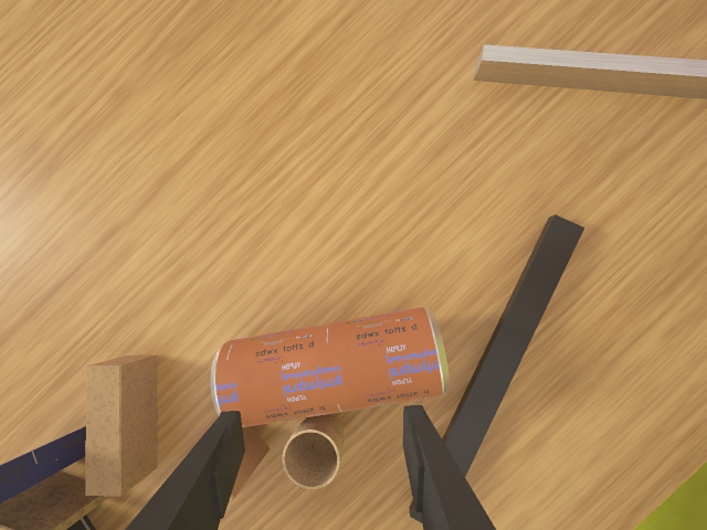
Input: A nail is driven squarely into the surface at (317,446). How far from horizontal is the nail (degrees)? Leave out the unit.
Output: 90
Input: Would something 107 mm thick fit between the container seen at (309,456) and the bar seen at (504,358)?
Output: No
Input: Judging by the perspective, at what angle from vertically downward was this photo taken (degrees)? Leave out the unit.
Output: 6
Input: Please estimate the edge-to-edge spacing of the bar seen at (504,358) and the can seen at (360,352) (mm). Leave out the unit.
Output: 20
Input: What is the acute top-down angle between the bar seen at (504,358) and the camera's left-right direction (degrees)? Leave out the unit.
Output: 64
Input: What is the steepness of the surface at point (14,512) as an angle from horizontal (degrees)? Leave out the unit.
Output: 90
